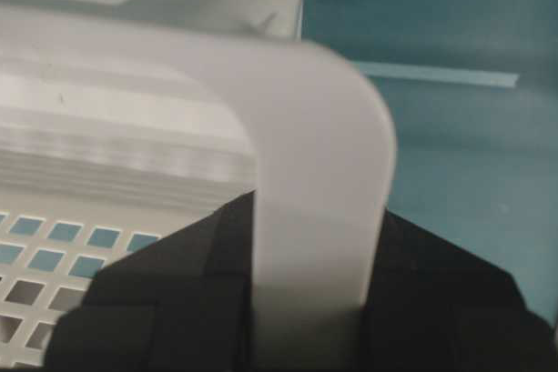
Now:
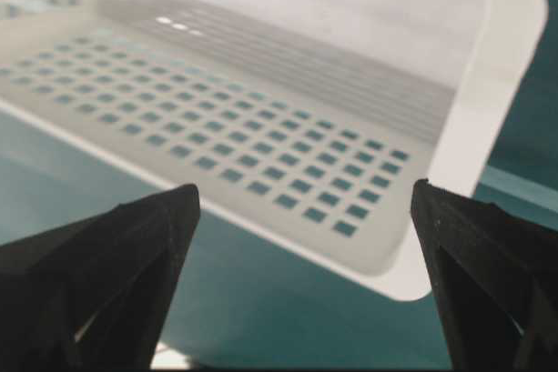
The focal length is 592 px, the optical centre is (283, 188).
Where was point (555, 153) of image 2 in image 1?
[360, 30]
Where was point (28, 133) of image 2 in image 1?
out of view
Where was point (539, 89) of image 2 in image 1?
out of view
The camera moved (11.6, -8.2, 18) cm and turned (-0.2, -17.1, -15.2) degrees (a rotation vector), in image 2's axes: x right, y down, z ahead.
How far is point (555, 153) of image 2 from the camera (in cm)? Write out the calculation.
Same point in image 1: (360, 30)
Lens distortion: small
Corrected for the turn = (360, 30) rotated by (0.2, 17.1, 15.2) degrees = (596, 65)
Disparity in y = 65 − 153 = -88 px
Pixels from centre = 65 − 188 = -123 px
Depth = (focal length × move down − pixels from centre × move ahead) ÷ disparity = (592 × (-8.2) − (-123) × 18) ÷ (-88) = (-4854.4 − (-2214)) ÷ (-88) = -2640.4 ÷ (-88) = 30.0 cm
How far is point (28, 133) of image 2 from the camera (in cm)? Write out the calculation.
Same point in image 1: out of view, so can't triangulate
Depth ≈ 47.7 cm
